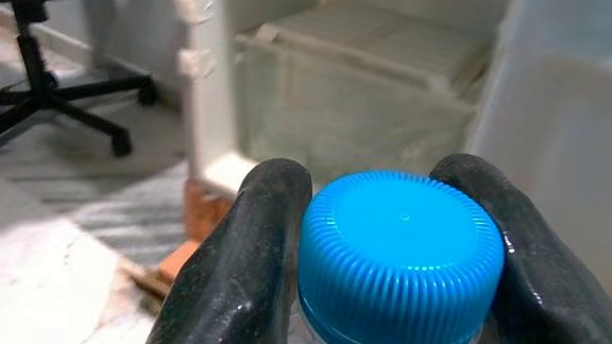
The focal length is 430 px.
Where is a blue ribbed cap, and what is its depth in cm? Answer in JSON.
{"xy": [400, 261], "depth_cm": 5.9}
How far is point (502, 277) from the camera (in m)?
0.065
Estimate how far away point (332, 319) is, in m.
0.062
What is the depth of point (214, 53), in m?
0.661
